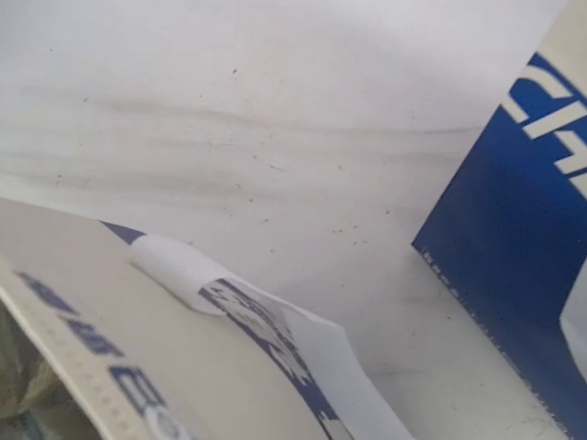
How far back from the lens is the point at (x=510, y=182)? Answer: The point at (x=510, y=182) lies at roughly 266 mm from the camera.
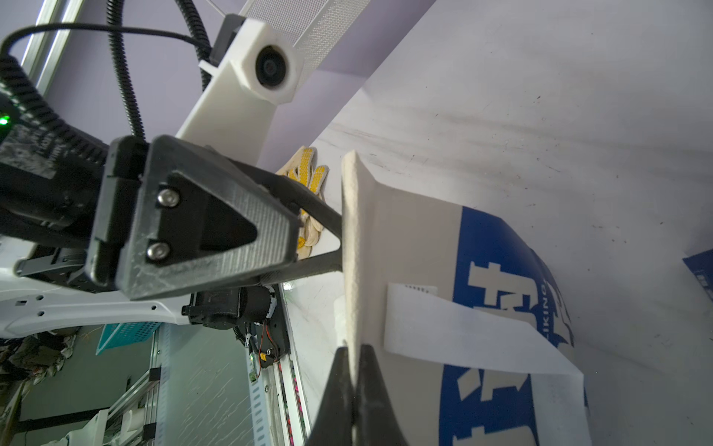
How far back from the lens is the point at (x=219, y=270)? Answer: The point at (x=219, y=270) lies at roughly 91 mm from the camera.
